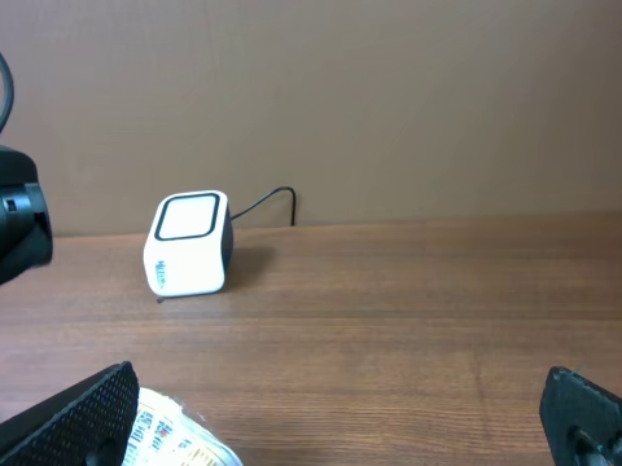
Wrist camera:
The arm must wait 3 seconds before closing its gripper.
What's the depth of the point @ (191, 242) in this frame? Roughly 48.6 centimetres
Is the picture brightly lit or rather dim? The picture is rather dim, with soft, muted lighting.
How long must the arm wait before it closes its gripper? It must wait 3 seconds.
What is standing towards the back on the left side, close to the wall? It is a white, box-shaped device with a dark square outline on its top and a dark cable behind it.
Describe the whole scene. A brown wood-grain surface stretches back to a plain brownish wall, with a white boxy device and its cable at the back left. A shiny white item with printing lies at the lower left, and dark gripper fingers show at the bottom corners. Another dark object is partly visible at the left edge, and most of the right side of the surface is empty.
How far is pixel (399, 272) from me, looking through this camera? Roughly 49.0 centimetres
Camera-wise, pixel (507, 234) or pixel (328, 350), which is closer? Pixel (328, 350)
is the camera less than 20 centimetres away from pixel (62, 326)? No
